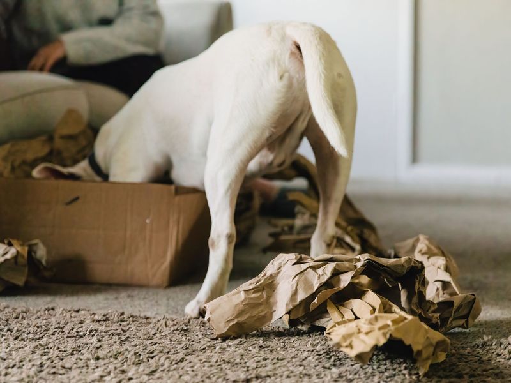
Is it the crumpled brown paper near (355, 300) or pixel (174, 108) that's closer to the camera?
The crumpled brown paper near (355, 300).
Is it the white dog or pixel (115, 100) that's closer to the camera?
The white dog.
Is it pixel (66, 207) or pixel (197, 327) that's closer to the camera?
Pixel (197, 327).
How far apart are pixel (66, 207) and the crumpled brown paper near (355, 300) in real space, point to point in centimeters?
Approx. 72cm.
